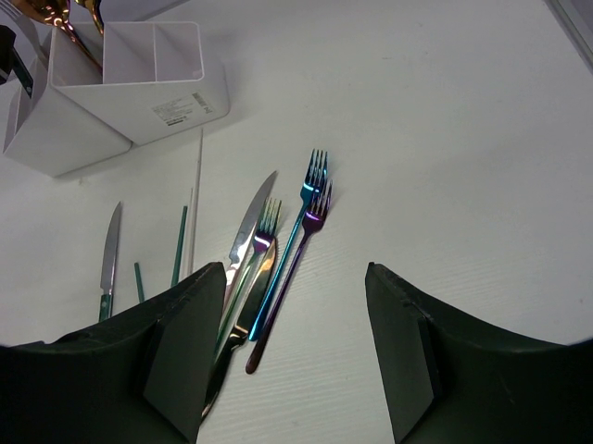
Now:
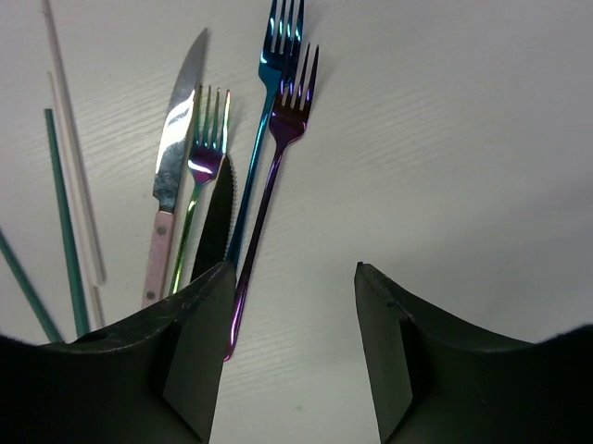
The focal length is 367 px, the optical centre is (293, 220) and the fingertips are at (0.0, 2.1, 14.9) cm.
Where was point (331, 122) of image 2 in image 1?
[339, 223]
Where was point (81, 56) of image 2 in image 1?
[209, 181]
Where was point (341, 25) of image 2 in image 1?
[349, 171]
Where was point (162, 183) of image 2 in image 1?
[235, 251]
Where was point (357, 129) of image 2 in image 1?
[354, 228]
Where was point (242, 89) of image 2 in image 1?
[290, 202]
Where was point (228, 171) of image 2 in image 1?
[275, 247]
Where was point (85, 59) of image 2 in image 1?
[211, 183]
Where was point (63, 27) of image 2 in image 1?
[205, 167]
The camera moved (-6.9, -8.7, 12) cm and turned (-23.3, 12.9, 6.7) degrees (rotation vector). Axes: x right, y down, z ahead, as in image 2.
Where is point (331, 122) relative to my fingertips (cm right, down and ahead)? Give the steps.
Same point in image 1: (339, 223)
Lens distortion: small
Without the rotation = (339, 223) rotated by (23.3, -12.9, -6.7) degrees = (246, 64)
Parallax in x = 246 - 331 = -85 px
Pixels from centre = 246 - 293 = -47 px
Depth = (focal length * move right - pixels from centre * move ahead) / parallax = (367 * (-6.9) - (-47) * 12) / (-85) = (-2532.3 - (-564)) / (-85) = -1968.3 / (-85) = 23.2 cm
Right of the camera = (x - centre x) * depth / focal length = (331 - 293) * 23.2 / 367 = 2.4 cm
Down from the camera = (y - centre y) * depth / focal length = (122 - 220) * 23.2 / 367 = -6.2 cm
Offset = (right, down, depth) - fingertips = (2.4, -6.2, 23.2) - (0.0, 2.1, 14.9) = (2.4, -8.3, 8.3) cm
Between the fingers? no
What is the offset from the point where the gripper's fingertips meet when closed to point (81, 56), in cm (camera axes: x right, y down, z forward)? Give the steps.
Same point in image 1: (209, 181)
Lens distortion: small, but the parallax is too slight for a reliable depth
Depth by eye ≈ 23.9 cm
Right of the camera ≈ -14.1 cm
Down from the camera ≈ -10.9 cm
Offset = (right, down, depth) - fingertips = (-14.1, -10.9, 23.9) - (0.0, 2.1, 14.9) = (-14.1, -13.0, 9.0) cm
Between the fingers? no
